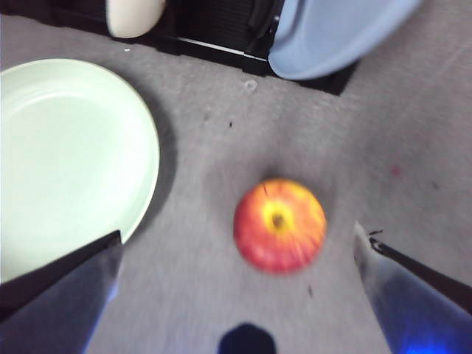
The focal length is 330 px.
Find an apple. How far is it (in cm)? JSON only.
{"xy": [279, 230], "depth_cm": 23.9}
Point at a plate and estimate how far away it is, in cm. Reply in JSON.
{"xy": [81, 144], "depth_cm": 31.5}
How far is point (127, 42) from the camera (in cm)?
34.1
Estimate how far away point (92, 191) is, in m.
0.304
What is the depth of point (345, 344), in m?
0.277
